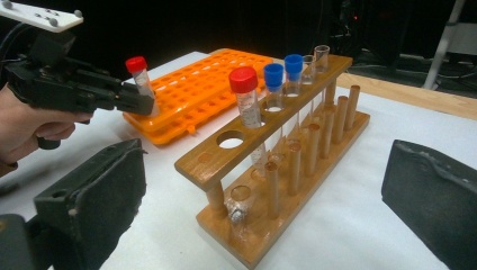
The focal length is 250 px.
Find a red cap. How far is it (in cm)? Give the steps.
Location: (242, 75)
Endpoints: (230, 79), (257, 79)
Span in the image = 257 - 230 = 27 px
Actual span ≈ 2.0 cm
Depth = focal length × actual span / span in the image = 250 × 2.0 / 27 = 18.5 cm
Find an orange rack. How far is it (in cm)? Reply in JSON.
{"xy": [194, 95], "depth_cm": 35.8}
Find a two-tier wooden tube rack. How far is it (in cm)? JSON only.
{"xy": [276, 194], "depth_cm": 19.4}
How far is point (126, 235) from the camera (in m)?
0.234
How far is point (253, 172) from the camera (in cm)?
25.8
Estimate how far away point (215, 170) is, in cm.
16.9
